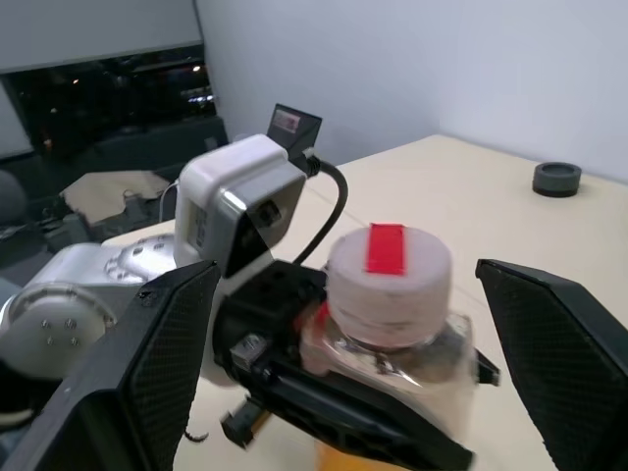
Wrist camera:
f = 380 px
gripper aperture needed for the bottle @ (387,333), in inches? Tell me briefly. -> In reality, the bottle @ (387,333) is 2.0 inches wide.
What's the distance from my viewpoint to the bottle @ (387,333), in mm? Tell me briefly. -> Along the camera's viewing axis, the bottle @ (387,333) is 111 millimetres out.
